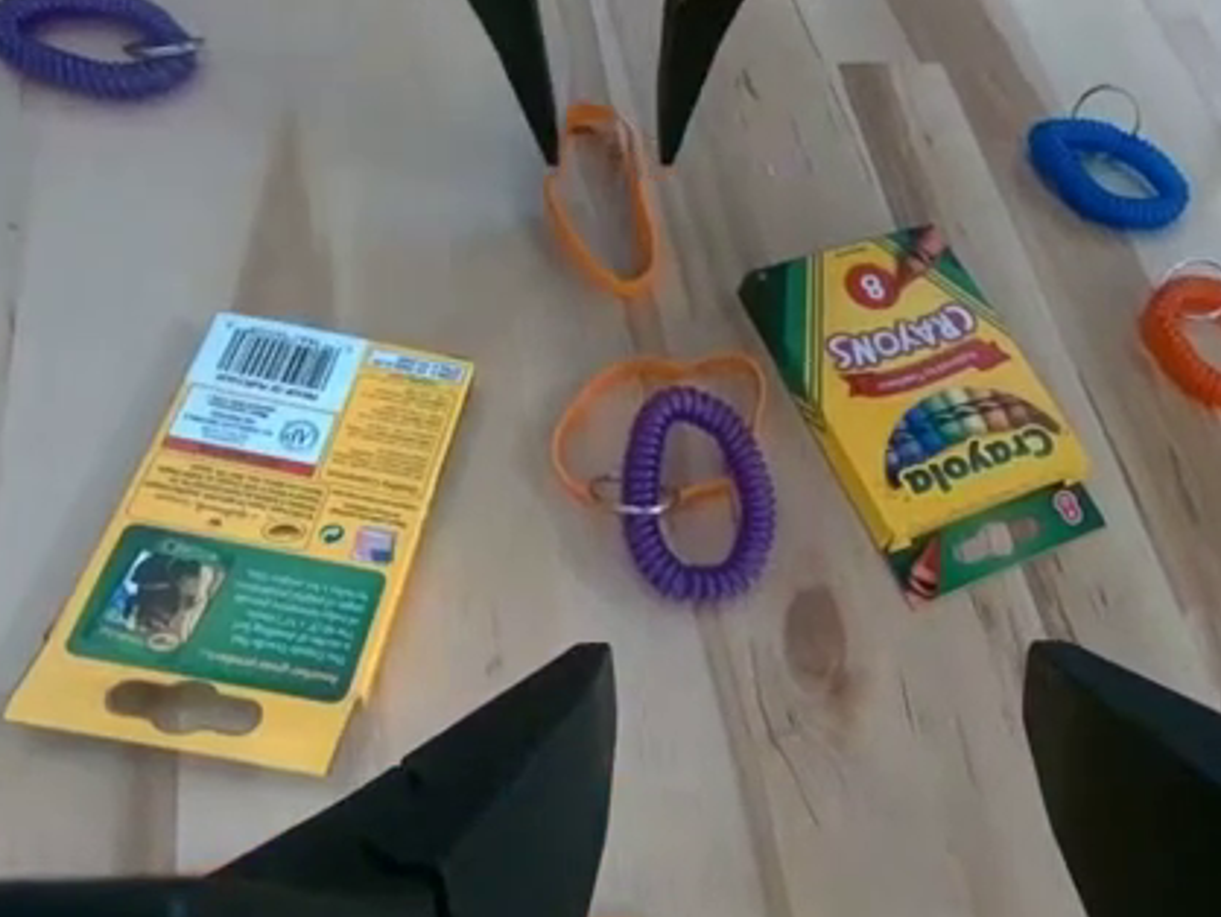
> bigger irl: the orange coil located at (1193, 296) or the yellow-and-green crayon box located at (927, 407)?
yellow-and-green crayon box
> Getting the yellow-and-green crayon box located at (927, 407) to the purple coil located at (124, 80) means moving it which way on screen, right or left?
left
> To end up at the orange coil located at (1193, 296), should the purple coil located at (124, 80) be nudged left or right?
right
